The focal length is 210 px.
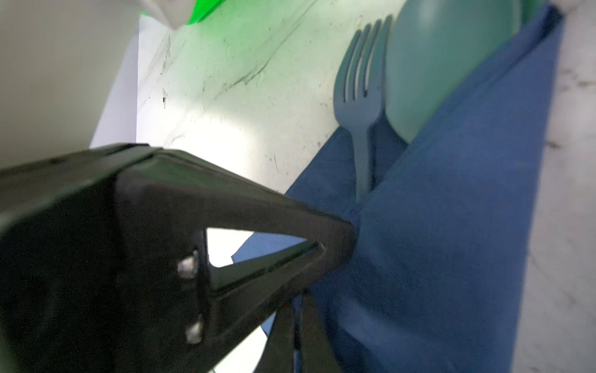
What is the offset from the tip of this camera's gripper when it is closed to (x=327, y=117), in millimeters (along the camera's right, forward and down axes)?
(20, 22, -83)

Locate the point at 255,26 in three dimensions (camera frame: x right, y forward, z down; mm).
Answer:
(-29, 156, -107)

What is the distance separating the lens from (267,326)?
155 mm

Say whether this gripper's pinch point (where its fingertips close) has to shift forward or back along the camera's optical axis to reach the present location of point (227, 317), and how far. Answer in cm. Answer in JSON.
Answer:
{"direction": "back", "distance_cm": 2.5}

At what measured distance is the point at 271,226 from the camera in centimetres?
6.7

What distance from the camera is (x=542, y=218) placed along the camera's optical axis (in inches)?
2.57

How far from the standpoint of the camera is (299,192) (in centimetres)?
12.8

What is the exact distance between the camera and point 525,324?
68mm

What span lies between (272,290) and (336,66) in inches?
4.14

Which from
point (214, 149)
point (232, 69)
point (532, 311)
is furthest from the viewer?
point (214, 149)

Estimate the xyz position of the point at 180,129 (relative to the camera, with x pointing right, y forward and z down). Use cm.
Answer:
(-14.4, 26.4, -6.1)

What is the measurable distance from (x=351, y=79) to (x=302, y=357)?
0.097m

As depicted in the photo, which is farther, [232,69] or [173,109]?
[173,109]

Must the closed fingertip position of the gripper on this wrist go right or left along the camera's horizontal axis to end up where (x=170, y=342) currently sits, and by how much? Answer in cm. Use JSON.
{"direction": "left", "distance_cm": 3.2}

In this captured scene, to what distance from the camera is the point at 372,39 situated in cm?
9.0

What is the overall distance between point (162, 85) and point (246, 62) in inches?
8.43

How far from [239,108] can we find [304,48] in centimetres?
7.3

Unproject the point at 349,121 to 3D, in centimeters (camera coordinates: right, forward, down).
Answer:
(2.4, 9.2, -2.4)

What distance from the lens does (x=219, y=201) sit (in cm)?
5.6

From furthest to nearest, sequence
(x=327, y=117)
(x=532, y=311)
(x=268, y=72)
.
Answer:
(x=268, y=72), (x=327, y=117), (x=532, y=311)

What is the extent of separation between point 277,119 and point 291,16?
60mm

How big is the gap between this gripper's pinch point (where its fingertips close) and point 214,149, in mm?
156

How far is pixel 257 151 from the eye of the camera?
16.0 cm

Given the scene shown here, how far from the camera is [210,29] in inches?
7.99

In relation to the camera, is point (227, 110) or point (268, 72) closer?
point (268, 72)

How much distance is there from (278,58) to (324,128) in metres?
0.061
